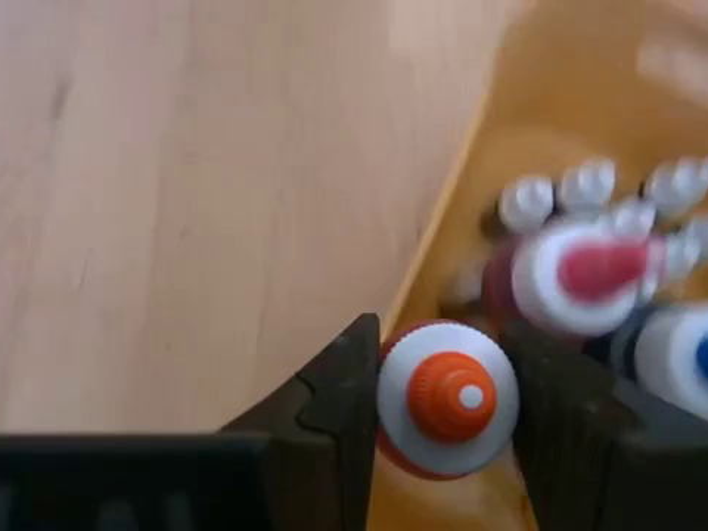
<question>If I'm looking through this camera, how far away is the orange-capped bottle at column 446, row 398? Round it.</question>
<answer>3 inches</answer>
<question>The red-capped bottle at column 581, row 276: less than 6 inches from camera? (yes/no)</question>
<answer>yes</answer>
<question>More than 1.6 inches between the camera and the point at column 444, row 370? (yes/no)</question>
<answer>yes</answer>
